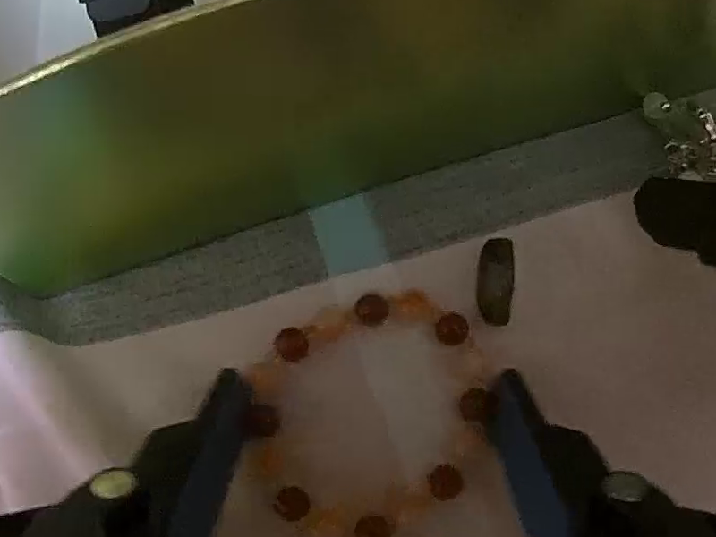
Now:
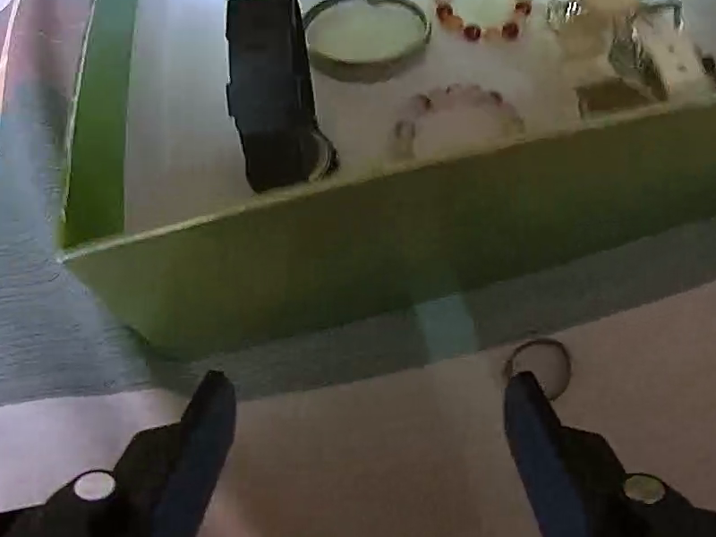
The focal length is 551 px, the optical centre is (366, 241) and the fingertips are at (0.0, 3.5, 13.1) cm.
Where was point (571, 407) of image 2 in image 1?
[508, 329]
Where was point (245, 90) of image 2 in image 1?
out of view
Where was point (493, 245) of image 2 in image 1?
[400, 128]
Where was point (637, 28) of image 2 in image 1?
out of view
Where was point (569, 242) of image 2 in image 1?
[488, 126]
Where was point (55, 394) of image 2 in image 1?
out of view
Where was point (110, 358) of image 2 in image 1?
out of view
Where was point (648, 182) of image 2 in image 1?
[578, 44]
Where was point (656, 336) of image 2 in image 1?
[603, 238]
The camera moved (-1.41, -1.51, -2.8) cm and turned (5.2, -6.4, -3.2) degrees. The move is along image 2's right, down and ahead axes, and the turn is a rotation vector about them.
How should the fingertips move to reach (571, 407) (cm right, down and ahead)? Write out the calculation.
Same point in image 1: (508, 329)
Lens distortion: too large to triangulate
Depth: about 14.9 cm
Right of the camera: about 6.0 cm
Down from the camera: about 4.9 cm
Offset = (right, down, depth) - fingertips = (6.0, 4.9, 14.9) - (0.0, 3.5, 13.1) = (6.0, 1.4, 1.8) cm
Would the fingertips close on that exact spot? no
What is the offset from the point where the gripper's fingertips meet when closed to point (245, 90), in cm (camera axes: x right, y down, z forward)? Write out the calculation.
Same point in image 1: out of view, so can't triangulate
Depth: about 15.0 cm
Right of the camera: about -3.4 cm
Down from the camera: about -4.3 cm
Offset = (right, down, depth) - fingertips = (-3.4, -4.3, 15.0) - (0.0, 3.5, 13.1) = (-3.4, -7.8, 1.9) cm
Would the fingertips close on that exact spot? no
